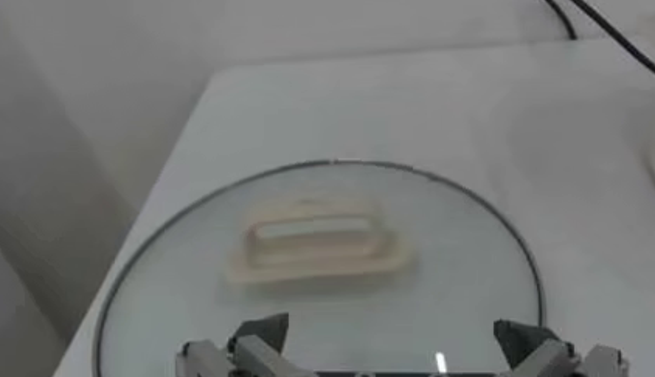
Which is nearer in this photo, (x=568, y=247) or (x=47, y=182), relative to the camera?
(x=568, y=247)

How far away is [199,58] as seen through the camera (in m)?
0.624

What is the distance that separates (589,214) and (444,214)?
4.04 inches

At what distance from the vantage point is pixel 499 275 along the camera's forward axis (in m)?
0.305

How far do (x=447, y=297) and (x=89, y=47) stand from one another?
1.712ft

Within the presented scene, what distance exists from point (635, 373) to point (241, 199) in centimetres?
28.7

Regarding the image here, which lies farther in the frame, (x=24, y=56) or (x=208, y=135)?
(x=24, y=56)

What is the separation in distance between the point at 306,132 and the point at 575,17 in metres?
0.362

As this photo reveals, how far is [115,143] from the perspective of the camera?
2.252 ft

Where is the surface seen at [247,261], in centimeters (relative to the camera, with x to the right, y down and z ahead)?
(-4.6, 4.3, 30.3)

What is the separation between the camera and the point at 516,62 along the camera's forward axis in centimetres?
56.2

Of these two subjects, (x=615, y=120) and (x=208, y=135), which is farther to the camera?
(x=208, y=135)

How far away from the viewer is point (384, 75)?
571 millimetres

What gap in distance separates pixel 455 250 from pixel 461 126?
0.571 ft

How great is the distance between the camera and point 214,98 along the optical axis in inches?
22.50

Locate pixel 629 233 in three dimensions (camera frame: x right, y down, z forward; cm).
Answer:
(20.4, 3.0, 32.8)

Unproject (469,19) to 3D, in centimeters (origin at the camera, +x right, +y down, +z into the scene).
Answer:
(16.8, -19.9, 59.5)

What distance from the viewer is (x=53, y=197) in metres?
0.733

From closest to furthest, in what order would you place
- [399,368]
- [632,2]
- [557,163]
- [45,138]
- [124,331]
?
[399,368] < [124,331] < [557,163] < [632,2] < [45,138]

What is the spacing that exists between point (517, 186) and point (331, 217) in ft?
0.565

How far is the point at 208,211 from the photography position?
395 mm

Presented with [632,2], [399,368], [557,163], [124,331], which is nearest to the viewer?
[399,368]

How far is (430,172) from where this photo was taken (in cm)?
41.2
